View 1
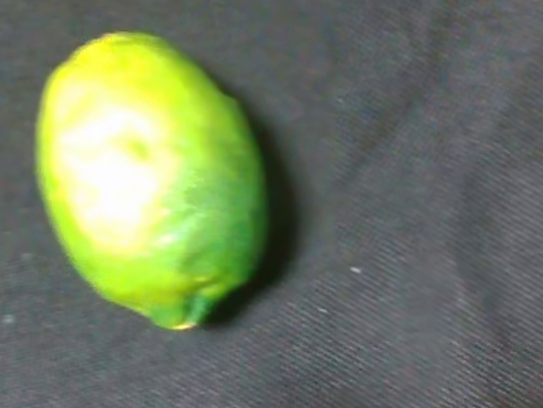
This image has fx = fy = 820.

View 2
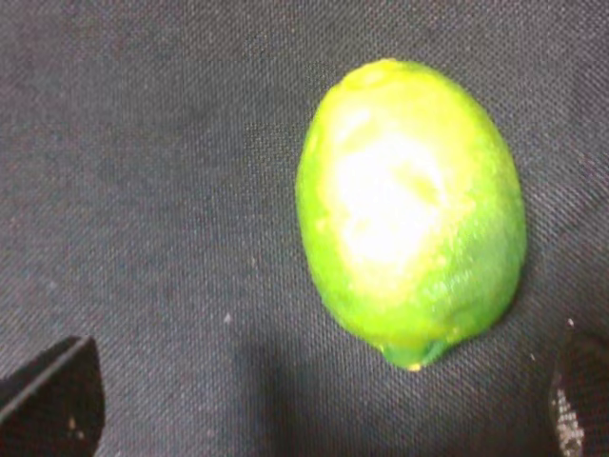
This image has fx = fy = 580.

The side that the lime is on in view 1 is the left.
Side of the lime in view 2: right.
